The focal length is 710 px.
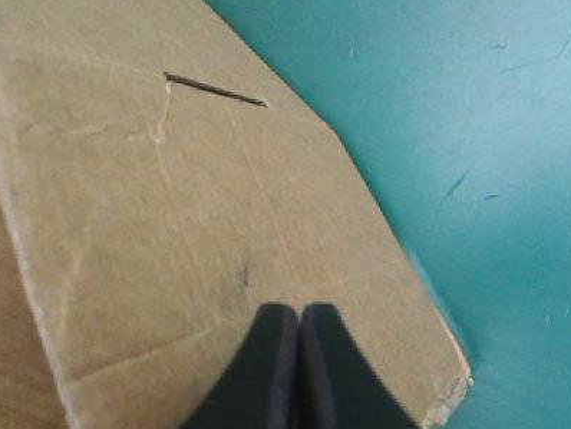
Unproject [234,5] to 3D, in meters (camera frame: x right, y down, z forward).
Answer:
(-0.022, -0.089, 0.295)

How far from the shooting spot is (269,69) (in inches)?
11.31

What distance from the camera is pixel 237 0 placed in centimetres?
29.4

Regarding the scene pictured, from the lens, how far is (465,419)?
269mm

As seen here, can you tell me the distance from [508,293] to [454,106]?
72 millimetres

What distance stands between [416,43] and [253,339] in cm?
19.2

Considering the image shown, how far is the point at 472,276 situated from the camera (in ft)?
0.87

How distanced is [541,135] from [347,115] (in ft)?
0.24

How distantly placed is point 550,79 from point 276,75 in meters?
0.10

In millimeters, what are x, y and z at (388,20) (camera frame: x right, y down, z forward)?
(40, -76, 272)

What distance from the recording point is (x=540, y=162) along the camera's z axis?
10.06 inches

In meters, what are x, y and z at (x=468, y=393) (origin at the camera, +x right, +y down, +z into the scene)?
(0.068, 0.066, 0.268)

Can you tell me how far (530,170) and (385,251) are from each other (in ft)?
0.20

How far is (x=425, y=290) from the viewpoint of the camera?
271 millimetres

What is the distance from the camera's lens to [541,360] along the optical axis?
25.9 centimetres

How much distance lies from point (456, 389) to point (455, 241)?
0.175ft

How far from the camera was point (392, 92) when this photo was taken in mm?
273

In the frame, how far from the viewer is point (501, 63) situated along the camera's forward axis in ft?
0.85
